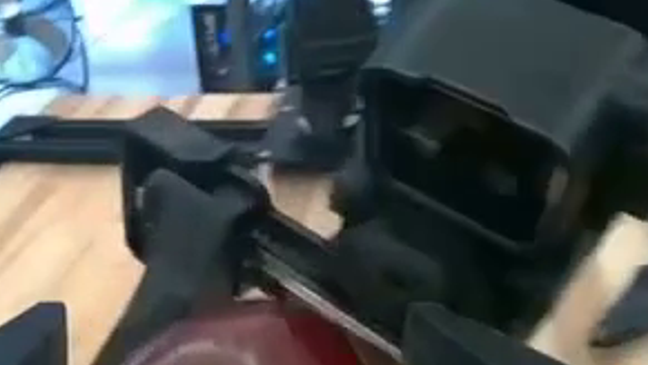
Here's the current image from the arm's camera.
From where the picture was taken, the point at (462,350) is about 0.092 metres away.
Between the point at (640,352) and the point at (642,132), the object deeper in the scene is the point at (640,352).
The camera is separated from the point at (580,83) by 0.152 metres.
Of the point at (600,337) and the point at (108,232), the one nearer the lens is the point at (600,337).
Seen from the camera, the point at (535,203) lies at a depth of 0.160 metres.
